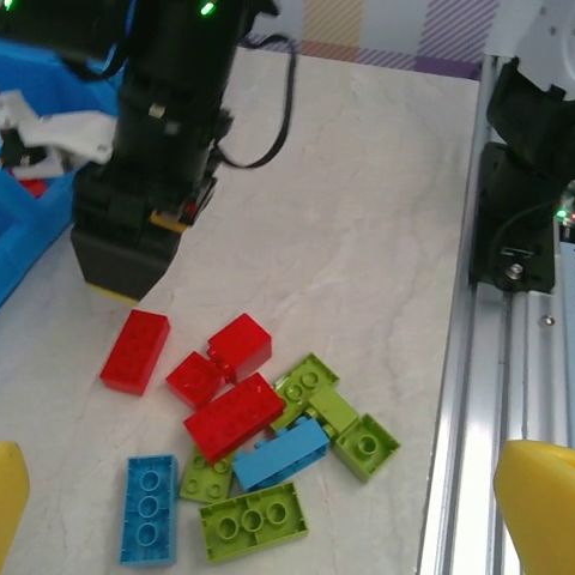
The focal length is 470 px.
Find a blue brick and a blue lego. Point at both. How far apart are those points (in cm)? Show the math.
Blue brick: at (150, 518), depth ≈ 29.2 cm
Blue lego: at (278, 458), depth ≈ 30.2 cm
Offset across the image ≈ 8.8 cm
Depth offset = 30.2 - 29.2 = 1.0 cm
Total distance = √(offset across the image² + depth offset²) = √(8.8² + 1.0²) = 8.9 cm
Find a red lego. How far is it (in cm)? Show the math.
Location: (132, 362)
Opposite edges: (119, 389), (151, 314)
Span in the image = √((151 - 119)² + (389 - 314)²) = 82 px
Physical span ≈ 6.4 cm
Depth = focal length · physical span / span in the image = 470 · 6.4 / 82 = 36.7 cm
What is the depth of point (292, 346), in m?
0.387
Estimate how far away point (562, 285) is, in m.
0.415
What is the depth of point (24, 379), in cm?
37.7
